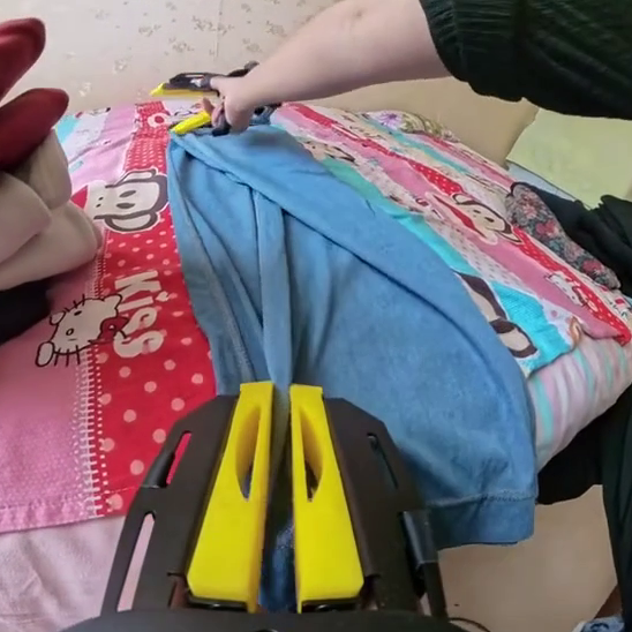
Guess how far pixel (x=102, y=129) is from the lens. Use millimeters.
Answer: ~847 millimeters
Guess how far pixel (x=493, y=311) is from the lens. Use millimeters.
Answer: ~363 millimeters
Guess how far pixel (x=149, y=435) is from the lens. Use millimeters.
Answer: ~163 millimeters
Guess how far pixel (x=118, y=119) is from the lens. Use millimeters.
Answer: ~972 millimeters
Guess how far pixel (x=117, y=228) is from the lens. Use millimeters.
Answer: ~353 millimeters
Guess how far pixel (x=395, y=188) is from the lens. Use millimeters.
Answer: ~720 millimeters
